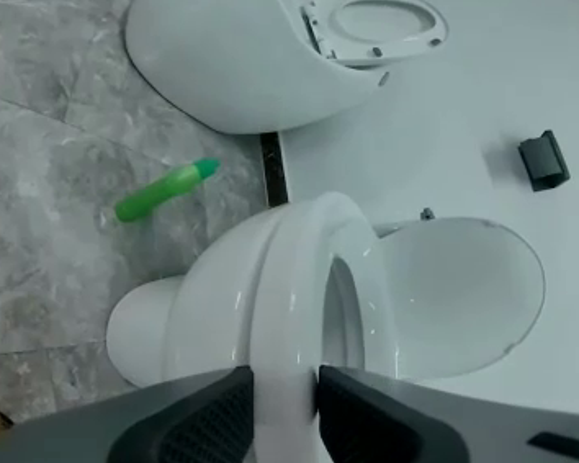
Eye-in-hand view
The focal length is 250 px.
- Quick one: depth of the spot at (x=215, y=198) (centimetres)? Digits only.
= 72.3
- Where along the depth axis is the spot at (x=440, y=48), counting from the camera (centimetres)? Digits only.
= 54.7
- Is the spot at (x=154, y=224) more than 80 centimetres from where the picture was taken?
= No.
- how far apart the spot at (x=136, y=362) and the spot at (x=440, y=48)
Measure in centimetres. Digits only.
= 100.0
